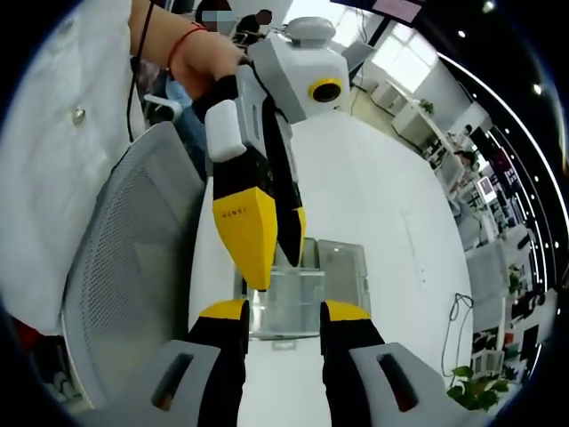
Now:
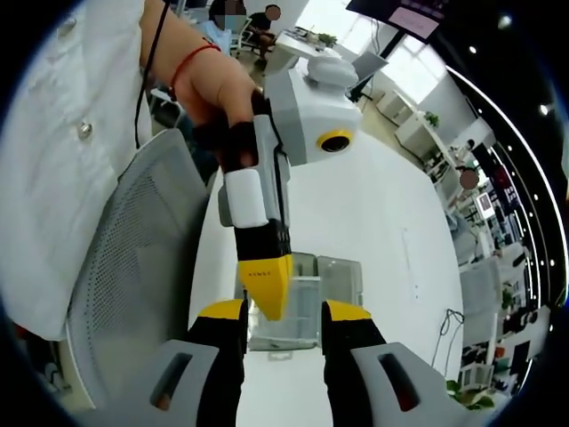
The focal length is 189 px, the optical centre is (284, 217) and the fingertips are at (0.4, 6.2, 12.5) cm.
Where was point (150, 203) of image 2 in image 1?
[146, 195]
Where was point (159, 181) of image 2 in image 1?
[155, 175]
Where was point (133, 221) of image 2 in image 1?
[130, 213]
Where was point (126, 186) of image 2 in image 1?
[121, 176]
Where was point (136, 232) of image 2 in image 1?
[133, 224]
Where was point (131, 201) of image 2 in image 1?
[126, 191]
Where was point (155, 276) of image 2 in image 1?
[154, 271]
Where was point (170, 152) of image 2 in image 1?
[164, 145]
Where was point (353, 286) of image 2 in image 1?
[357, 271]
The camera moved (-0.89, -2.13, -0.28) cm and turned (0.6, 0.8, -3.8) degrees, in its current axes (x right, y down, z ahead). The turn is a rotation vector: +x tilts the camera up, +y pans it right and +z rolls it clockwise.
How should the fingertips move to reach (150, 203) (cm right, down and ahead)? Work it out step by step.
Same point in image 1: (146, 195)
Lens distortion: too large to triangulate
Depth by eye ≈ 20.1 cm
Right of the camera ≈ -17.6 cm
Down from the camera ≈ -1.9 cm
From the fingertips = (right, down, depth) - fingertips = (-17.6, -1.9, 20.1) - (0.4, 6.2, 12.5) = (-18.0, -8.1, 7.6) cm
Would closing now pinch that exact spot? no
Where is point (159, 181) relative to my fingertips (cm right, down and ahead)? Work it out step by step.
Same point in image 1: (155, 175)
Lens distortion: too large to triangulate
Depth by eye ≈ 20.9 cm
Right of the camera ≈ -16.8 cm
Down from the camera ≈ -4.8 cm
From the fingertips = (right, down, depth) - fingertips = (-16.8, -4.8, 20.9) - (0.4, 6.2, 12.5) = (-17.2, -11.0, 8.4) cm
Would closing now pinch that exact spot? no
